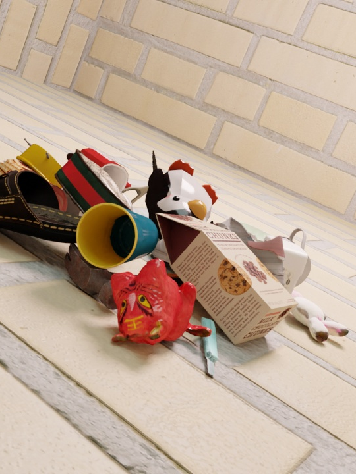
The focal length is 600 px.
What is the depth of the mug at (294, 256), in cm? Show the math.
Opposite edges: (295, 228), (297, 286)
Physical size parallel to the image plane: about 11.0 cm
Apparent size = sqrt((297 - 295)^2 + (286 - 228)^2) = 58 px
Distance from the camera = focal length * physical size / apparent size = 600 * 11.0 / 58 = 113.8 cm
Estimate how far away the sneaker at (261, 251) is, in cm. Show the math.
Opposite edges: (152, 255), (289, 282)
Physical size parallel to the image plane: about 21.8 cm
Apparent size = sqrt((289 - 152)^2 + (282 - 255)^2) = 140 px
Distance from the camera = focal length * physical size / apparent size = 600 * 21.8 / 140 = 93.4 cm
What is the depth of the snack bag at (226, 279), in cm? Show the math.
Opposite edges: (161, 213), (269, 332)
Physical size parallel to the image plane: about 22.2 cm
Apparent size = sqrt((269 - 161)^2 + (332 - 213)^2) = 161 px
Distance from the camera = focal length * physical size / apparent size = 600 * 22.2 / 161 = 82.7 cm
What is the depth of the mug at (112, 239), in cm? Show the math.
Opposite edges: (75, 235), (159, 235)
Physical size parallel to the image plane: about 10.7 cm
Apparent size = 159 - 75 = 84 px
Distance from the camera = focal length * physical size / apparent size = 600 * 10.7 / 84 = 76.4 cm
